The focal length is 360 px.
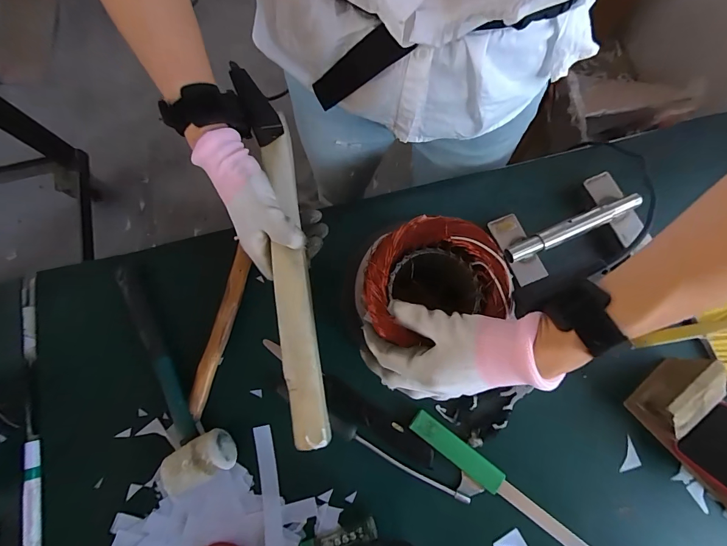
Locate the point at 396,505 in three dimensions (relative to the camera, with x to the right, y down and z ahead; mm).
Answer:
(37, 265, 412)

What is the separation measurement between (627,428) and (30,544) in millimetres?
687

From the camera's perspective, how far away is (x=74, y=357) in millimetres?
435

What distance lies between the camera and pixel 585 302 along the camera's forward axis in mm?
235

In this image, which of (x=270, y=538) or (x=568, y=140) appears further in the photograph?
(x=568, y=140)

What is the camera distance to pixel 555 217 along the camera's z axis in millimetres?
516

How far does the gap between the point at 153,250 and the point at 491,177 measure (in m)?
0.50

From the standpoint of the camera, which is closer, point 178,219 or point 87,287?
point 87,287

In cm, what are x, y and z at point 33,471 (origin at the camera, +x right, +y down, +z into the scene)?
(-37.5, 22.5, 41.1)

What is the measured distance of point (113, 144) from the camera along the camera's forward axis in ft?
4.30

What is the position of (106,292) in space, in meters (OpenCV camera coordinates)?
(-0.323, 0.025, 0.456)

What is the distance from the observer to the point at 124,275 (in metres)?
0.46

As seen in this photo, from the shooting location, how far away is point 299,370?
32.0cm

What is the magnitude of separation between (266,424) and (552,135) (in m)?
0.89

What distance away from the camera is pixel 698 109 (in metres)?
0.90

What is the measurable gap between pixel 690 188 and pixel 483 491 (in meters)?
0.51

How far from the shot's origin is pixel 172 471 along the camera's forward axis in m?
0.38

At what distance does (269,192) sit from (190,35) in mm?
158

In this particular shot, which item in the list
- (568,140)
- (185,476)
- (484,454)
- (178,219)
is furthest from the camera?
(178,219)

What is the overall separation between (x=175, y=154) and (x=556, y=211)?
135.9 centimetres

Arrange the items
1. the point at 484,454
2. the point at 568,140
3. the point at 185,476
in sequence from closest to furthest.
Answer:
the point at 185,476
the point at 484,454
the point at 568,140

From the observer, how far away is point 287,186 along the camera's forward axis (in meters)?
0.38

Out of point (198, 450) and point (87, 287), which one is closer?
point (198, 450)
